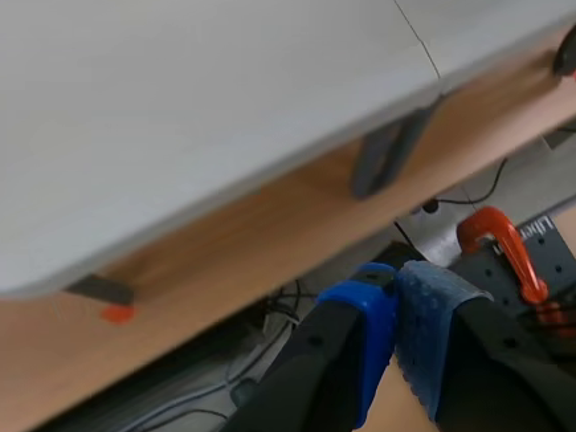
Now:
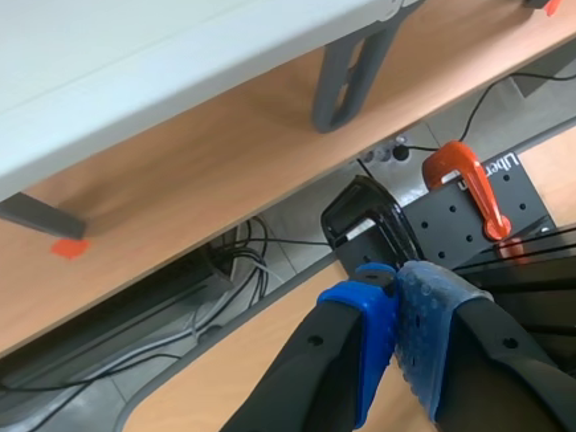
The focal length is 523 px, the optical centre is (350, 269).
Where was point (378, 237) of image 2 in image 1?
hidden
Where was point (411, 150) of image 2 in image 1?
[440, 203]
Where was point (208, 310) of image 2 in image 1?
[241, 363]
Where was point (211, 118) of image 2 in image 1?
hidden
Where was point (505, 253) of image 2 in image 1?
[543, 319]
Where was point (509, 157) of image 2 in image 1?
[543, 220]
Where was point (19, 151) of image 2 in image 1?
[89, 241]
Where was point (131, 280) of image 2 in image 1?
[176, 344]
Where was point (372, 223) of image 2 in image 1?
hidden
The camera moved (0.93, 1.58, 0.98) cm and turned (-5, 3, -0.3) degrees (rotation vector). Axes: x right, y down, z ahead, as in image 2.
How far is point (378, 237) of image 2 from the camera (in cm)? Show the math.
Same point in image 1: hidden, so can't triangulate
Depth ~ 45.5 cm
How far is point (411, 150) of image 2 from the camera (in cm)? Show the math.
Same point in image 1: (440, 203)
Lens distortion: small
Without the rotation = (440, 203) rotated by (5, -3, 0.3) degrees = (414, 157)
Shift in y = 157 - 150 = 7 px, too small to triangulate
Depth ~ 124.3 cm
